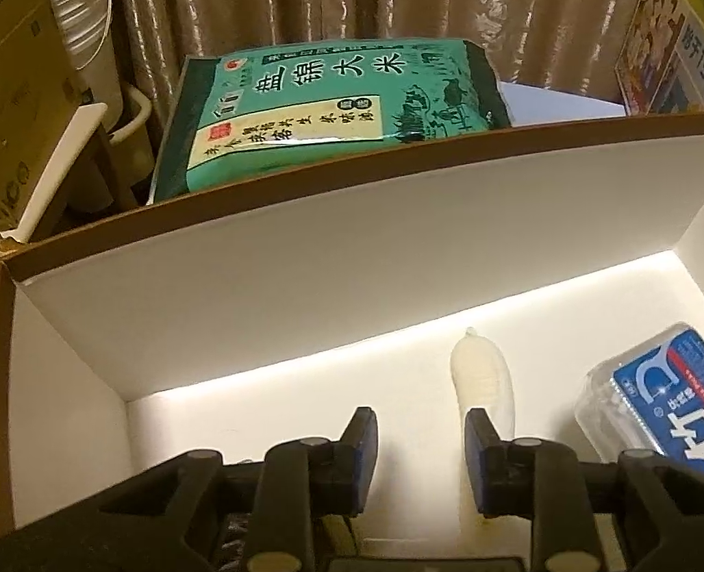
1. Please tell me whether the spot at pixel column 129, row 429 or the blue dental floss box seen at column 695, row 413 is farther from the camera.
The spot at pixel column 129, row 429.
2. If I drew a straight line from the green rice bag seen at column 332, row 105 to the spot at pixel column 524, row 499, how long would it be?
24.5 cm.
3. Tell me which of the green rice bag seen at column 332, row 105 and the spot at pixel column 138, row 414 sits nearer to the lens.
The spot at pixel column 138, row 414.
4. Tell me if the spot at pixel column 333, row 33 is nearer to the camera than 200 cm.
Yes.
5. Of the spot at pixel column 640, row 416 and the spot at pixel column 383, row 72, which is a longer way from the camera?
The spot at pixel column 383, row 72.
6. In this picture, how far from the camera is the spot at pixel column 524, row 499?
9.0 cm.
7. Estimate the true distance between the blue dental floss box seen at column 695, row 413 and the spot at pixel column 640, row 416.
2.1 cm.
8. What's the distance from my viewpoint to the spot at pixel column 388, row 388?
23.3 cm.
